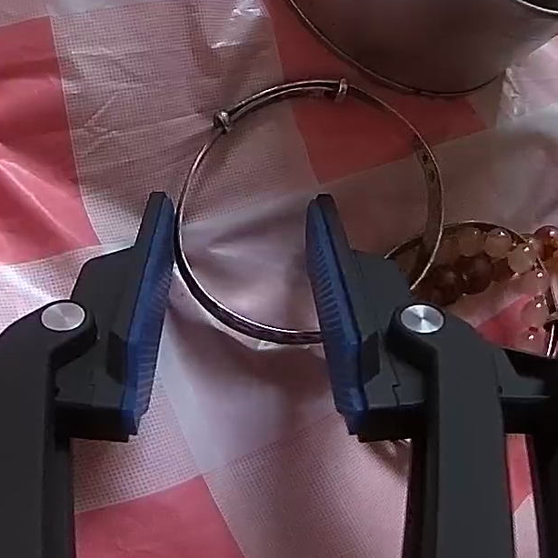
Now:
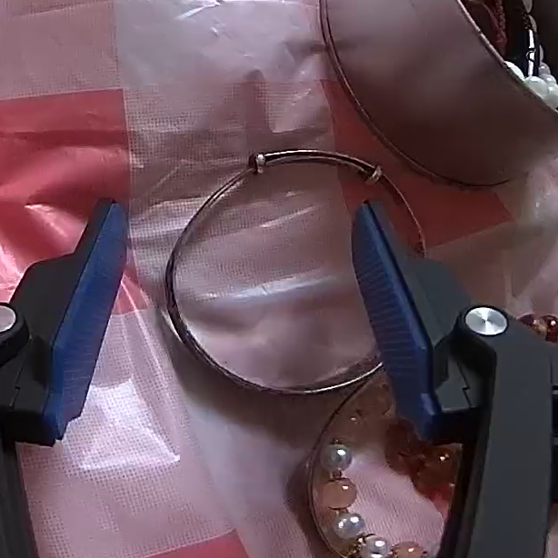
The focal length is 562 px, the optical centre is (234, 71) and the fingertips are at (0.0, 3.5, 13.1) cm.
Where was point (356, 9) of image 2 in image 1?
out of view
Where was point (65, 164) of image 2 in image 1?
[1, 98]
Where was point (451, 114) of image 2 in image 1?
[407, 19]
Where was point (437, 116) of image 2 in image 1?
[392, 24]
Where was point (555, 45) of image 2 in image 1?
out of view
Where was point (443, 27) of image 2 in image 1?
out of view
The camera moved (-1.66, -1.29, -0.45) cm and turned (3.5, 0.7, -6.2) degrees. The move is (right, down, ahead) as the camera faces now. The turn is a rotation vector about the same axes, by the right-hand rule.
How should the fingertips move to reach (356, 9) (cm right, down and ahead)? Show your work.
Match in image 1: out of view, so can't triangulate
Depth by eye ≈ 15.1 cm
Right of the camera = (x - centre x) × depth / focal length = (356 - 234) × 15.1 / 562 = 3.3 cm
Down from the camera = (y - centre y) × depth / focal length = (9 - 71) × 15.1 / 562 = -1.7 cm
From the fingertips = (right, down, depth) - fingertips = (3.3, -1.7, 15.1) - (0.0, 3.5, 13.1) = (3.3, -5.2, 2.0) cm
Between the fingers? no
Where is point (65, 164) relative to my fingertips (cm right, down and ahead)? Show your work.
Match in image 1: (1, 98)
Lens distortion: too large to triangulate
Depth by eye ≈ 11.9 cm
Right of the camera = (x - centre x) × depth / focal length = (65 - 234) × 11.9 / 562 = -3.6 cm
Down from the camera = (y - centre y) × depth / focal length = (164 - 71) × 11.9 / 562 = 2.0 cm
From the fingertips = (right, down, depth) - fingertips = (-3.6, 2.0, 11.9) - (0.0, 3.5, 13.1) = (-3.6, -1.5, -1.2) cm
Between the fingers? maybe
